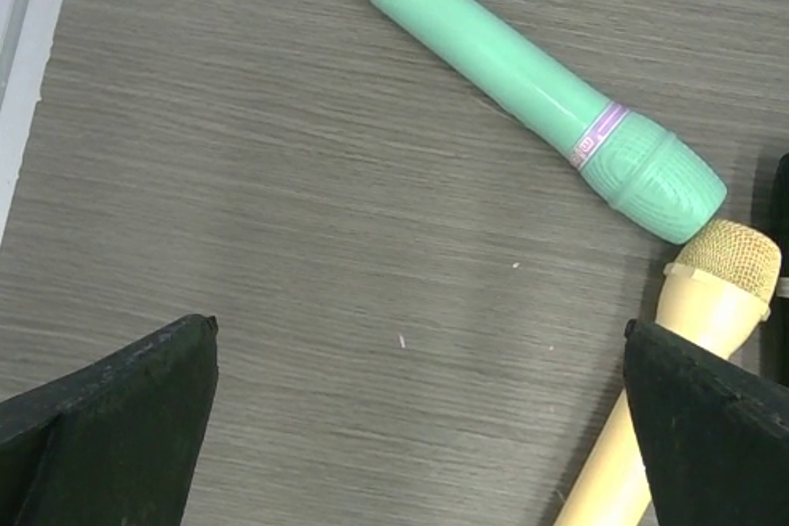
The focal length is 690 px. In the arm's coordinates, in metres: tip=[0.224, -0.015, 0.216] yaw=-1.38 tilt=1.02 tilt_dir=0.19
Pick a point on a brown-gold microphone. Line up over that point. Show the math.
Brown-gold microphone: at (724, 270)
Where the gripper would land: (427, 343)
Gap right in the picture ≈ 0.133 m
Gap up in the picture ≈ 0.031 m
Picture right, in the arm's axes = (cos(yaw), sin(yaw)) = (cos(-1.38), sin(-1.38)) = (0.190, -0.982)
Picture up, in the arm's axes = (-sin(yaw), cos(yaw)) = (0.982, 0.190)
Move = gap right × picture right + gap up × picture up = 0.133 × (0.190, -0.982) + 0.031 × (0.982, 0.190) = (0.056, -0.125) m
Goal = tip + move = (0.224, -0.015) + (0.056, -0.125) = (0.280, -0.140) m
Length of the move = √(0.056² + (-0.125)²) = 0.137 m
Lined up to begin with (within 0.02 m)? 0.137 ≥ 0.02, so no
